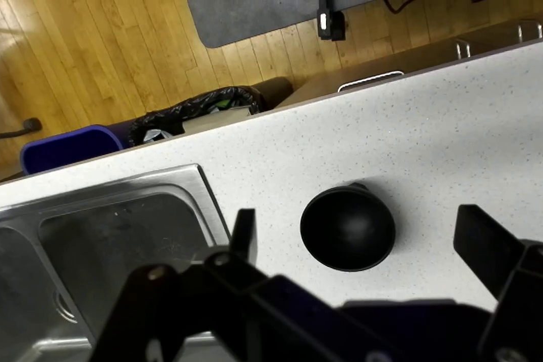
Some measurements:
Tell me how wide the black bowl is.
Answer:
The black bowl has a width of 12.4 centimeters.
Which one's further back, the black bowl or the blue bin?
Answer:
Between the black bowl and the blue bin, the greater distance from the camera belongs to the blue bin.
